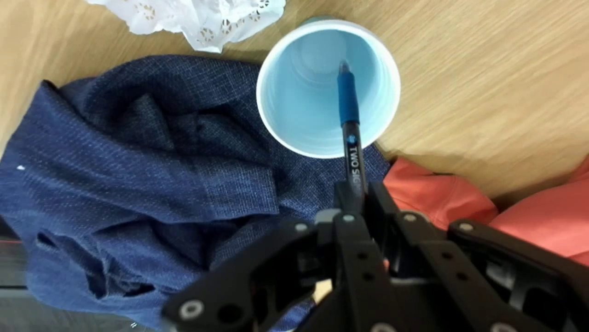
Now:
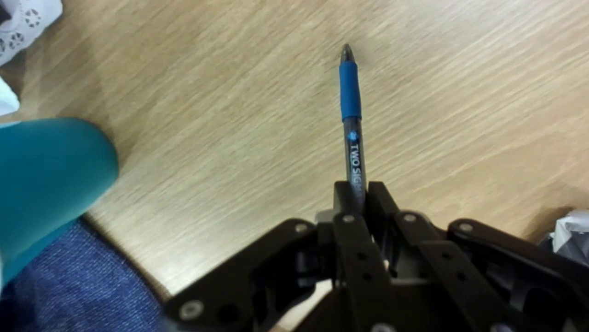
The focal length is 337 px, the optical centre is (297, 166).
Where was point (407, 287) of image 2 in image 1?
on the gripper
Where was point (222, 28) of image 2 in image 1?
out of view
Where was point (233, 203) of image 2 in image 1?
[440, 67]
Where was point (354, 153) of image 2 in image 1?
moved
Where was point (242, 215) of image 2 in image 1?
[446, 75]
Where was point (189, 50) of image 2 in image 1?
out of view
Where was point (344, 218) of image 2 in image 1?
on the gripper
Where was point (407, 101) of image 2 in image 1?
out of view
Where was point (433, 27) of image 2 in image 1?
out of view
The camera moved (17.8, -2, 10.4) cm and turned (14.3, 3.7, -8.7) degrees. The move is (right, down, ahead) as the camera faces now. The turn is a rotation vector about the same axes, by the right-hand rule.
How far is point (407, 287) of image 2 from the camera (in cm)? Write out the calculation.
Same point in image 1: it moves with the camera, so can't triangulate
Depth by eye ≈ 9.3 cm
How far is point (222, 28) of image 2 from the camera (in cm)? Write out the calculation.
Same point in image 1: out of view, so can't triangulate
Depth by eye ≈ 21.6 cm
